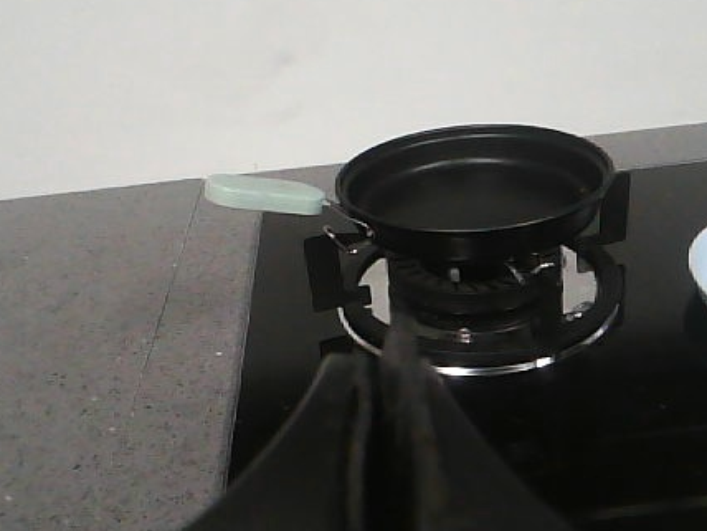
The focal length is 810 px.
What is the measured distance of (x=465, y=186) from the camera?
53.5 cm

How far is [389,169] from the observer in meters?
0.537

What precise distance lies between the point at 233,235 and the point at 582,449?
0.350m

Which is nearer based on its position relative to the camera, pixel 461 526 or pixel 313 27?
pixel 461 526

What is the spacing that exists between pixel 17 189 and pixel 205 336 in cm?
34.2

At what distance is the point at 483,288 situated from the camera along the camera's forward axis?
46.4 centimetres

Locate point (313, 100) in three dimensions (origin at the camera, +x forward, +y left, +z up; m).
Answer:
(0.738, 0.037, 0.151)

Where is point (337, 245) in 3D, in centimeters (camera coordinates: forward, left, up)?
(47.8, 0.9, 1.2)

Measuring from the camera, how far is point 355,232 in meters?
0.486

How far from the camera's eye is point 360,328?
485 millimetres

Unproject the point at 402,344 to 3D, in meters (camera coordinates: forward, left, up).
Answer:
(0.119, -0.007, -0.012)

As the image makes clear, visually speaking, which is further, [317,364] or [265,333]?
[265,333]

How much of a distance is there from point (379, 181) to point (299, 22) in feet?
0.792

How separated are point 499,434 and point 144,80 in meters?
0.476

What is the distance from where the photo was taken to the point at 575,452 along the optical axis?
38.9cm

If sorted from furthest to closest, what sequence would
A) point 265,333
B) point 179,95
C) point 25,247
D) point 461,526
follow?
1. point 179,95
2. point 25,247
3. point 265,333
4. point 461,526

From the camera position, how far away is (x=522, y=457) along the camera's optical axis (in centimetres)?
39.0

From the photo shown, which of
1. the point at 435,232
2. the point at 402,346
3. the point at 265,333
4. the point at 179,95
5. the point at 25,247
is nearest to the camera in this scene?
the point at 402,346

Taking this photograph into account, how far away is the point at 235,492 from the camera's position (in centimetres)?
8.1

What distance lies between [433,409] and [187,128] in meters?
0.682

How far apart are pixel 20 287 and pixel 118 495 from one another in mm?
261

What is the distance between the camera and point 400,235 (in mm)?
430

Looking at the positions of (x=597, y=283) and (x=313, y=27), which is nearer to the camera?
(x=597, y=283)
